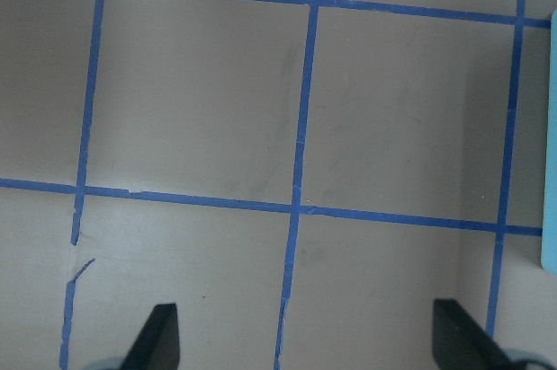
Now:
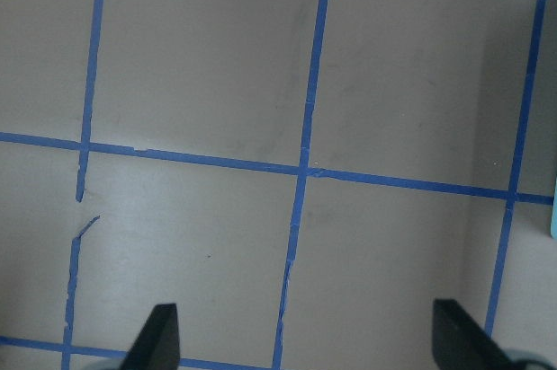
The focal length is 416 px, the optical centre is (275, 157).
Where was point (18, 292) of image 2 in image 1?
[12, 338]
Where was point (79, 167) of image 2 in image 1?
[75, 211]
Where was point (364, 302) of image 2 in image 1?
[361, 339]
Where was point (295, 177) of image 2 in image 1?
[288, 215]
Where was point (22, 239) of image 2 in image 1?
[16, 284]
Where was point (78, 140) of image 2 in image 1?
[74, 184]
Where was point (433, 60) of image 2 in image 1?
[417, 99]
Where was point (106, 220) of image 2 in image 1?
[101, 263]
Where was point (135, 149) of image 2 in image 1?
[130, 192]
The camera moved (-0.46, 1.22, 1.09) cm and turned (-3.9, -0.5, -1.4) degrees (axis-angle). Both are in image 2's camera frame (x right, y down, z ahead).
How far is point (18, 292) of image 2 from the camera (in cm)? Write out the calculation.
Match in image 1: (12, 338)
Lens distortion: small
Without the rotation = (12, 338) rotated by (3.9, 0.5, 1.4) degrees = (20, 298)
Parallax in y = 298 - 292 = 6 px, too small to triangulate
Depth ≈ 48.0 cm
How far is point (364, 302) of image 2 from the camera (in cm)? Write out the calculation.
Match in image 1: (361, 339)
Lens distortion: small
Without the rotation = (361, 339) rotated by (3.9, 0.5, 1.4) degrees = (358, 308)
Parallax in x = 358 - 364 = -6 px, too small to triangulate
Depth ≈ 48.1 cm
